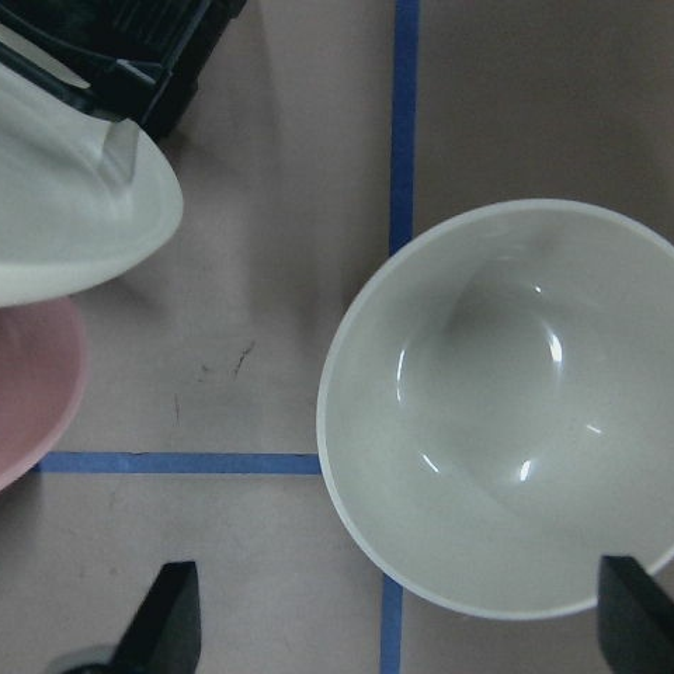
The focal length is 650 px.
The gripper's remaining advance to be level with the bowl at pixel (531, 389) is 0.142 metres.
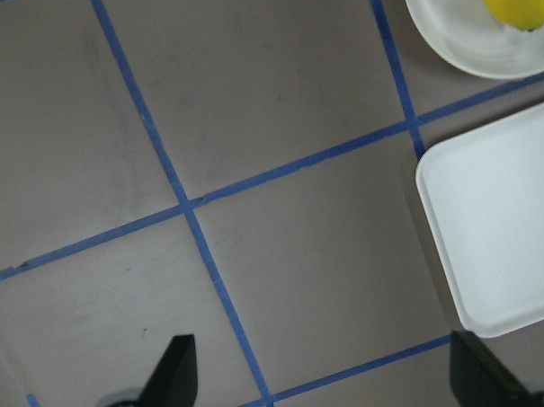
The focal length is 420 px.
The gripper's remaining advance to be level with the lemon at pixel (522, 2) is 0.195 metres.
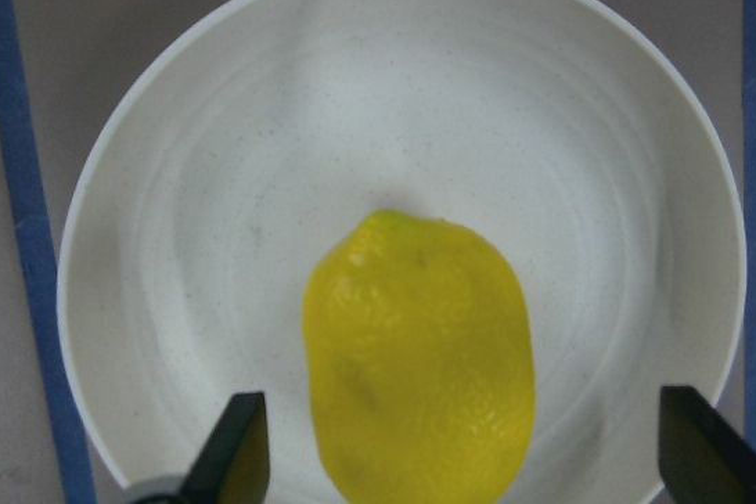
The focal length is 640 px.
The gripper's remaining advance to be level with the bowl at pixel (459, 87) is 0.046 metres.
